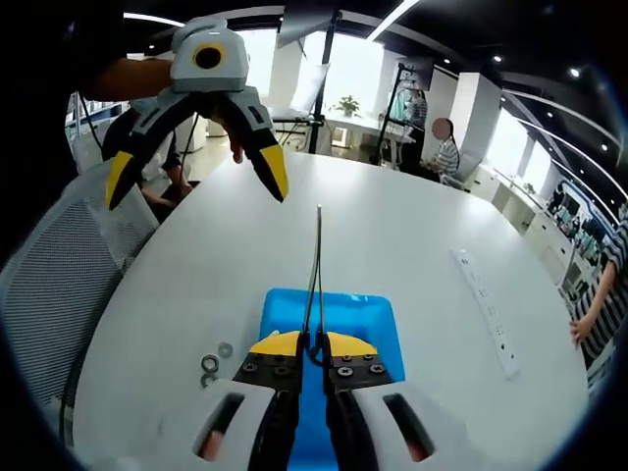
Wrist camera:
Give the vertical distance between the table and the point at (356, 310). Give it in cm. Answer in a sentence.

Measured up from the table, the point at (356, 310) is at 3.5 centimetres.

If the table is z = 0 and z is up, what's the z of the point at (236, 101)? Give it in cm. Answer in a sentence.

Relative to the table, the height of the point at (236, 101) is 20.1 centimetres.

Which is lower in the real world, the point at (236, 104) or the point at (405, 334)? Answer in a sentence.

The one that's lower is the point at (405, 334).

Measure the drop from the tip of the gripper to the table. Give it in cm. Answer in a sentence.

The fingertips are 8.5 centimetres off the table.

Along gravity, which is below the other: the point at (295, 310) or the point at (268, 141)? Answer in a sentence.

Of the point at (295, 310) and the point at (268, 141), the point at (295, 310) is lower.

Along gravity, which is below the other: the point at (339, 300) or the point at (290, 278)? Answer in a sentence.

Of the point at (339, 300) and the point at (290, 278), the point at (290, 278) is lower.

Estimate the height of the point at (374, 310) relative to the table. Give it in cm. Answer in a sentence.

Measured up from the table, the point at (374, 310) is at 3.8 centimetres.

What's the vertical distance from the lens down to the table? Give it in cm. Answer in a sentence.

The camera is 21.1 centimetres above the table.

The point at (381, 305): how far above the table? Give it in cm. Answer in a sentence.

The point at (381, 305) is 4.6 centimetres above the table.

